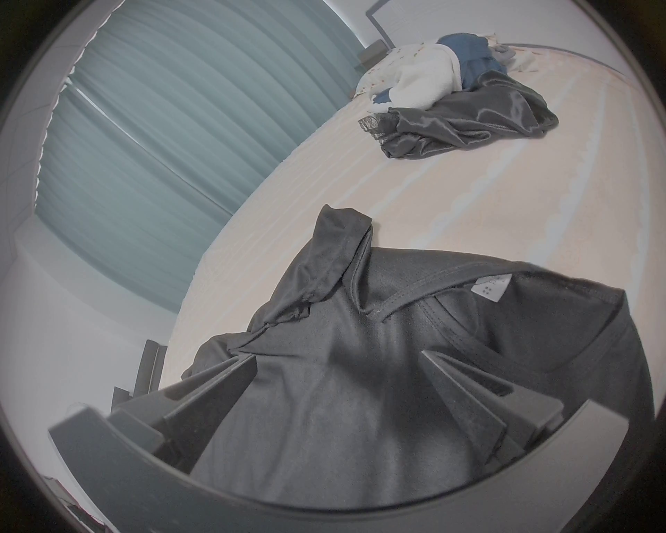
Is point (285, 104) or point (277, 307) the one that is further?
point (285, 104)

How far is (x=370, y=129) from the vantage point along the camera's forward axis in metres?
0.22

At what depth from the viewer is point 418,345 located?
10.3 cm

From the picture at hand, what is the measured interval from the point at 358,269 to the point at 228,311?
1.070ft

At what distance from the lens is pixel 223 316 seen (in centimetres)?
35.8

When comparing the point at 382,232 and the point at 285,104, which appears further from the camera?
the point at 285,104

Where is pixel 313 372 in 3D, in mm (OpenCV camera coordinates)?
(-16, 89, 139)

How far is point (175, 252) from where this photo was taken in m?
1.43

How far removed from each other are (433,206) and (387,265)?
0.255ft

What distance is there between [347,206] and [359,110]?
2.186 feet

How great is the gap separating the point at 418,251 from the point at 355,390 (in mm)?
116

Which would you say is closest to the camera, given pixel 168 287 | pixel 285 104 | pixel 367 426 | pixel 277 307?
pixel 367 426

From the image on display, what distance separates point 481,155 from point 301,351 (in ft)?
0.91

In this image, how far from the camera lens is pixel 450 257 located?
115 mm

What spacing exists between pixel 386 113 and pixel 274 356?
343 mm

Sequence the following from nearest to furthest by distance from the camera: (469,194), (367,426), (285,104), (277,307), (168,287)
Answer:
1. (367,426)
2. (469,194)
3. (277,307)
4. (285,104)
5. (168,287)

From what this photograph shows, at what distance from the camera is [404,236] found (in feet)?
0.52

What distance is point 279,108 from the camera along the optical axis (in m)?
1.01

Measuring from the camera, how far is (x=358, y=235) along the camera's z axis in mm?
174

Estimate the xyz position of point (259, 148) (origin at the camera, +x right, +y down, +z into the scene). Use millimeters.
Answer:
(-546, -883, 1140)

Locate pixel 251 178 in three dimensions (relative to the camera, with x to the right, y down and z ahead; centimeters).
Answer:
(-63.6, -69.5, 125.5)

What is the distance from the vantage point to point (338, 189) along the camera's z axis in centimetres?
29.1

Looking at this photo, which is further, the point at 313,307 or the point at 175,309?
the point at 175,309
